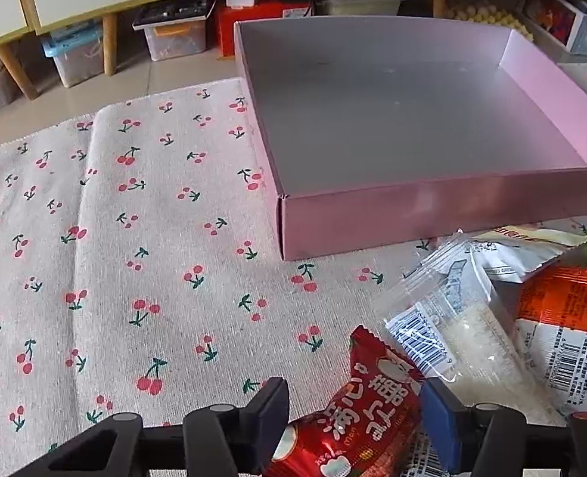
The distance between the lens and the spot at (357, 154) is 276mm.
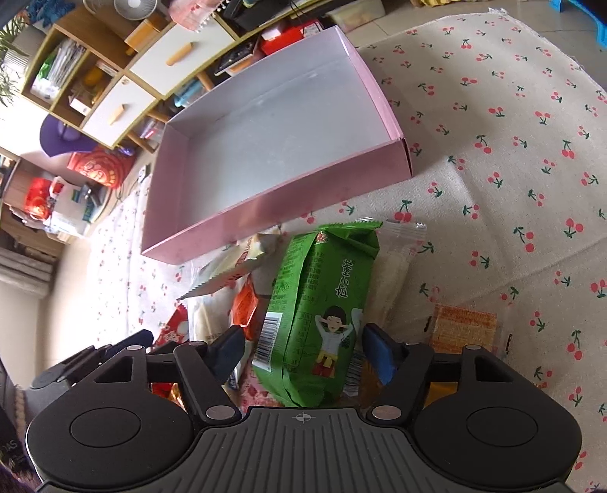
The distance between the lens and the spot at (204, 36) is 683mm.
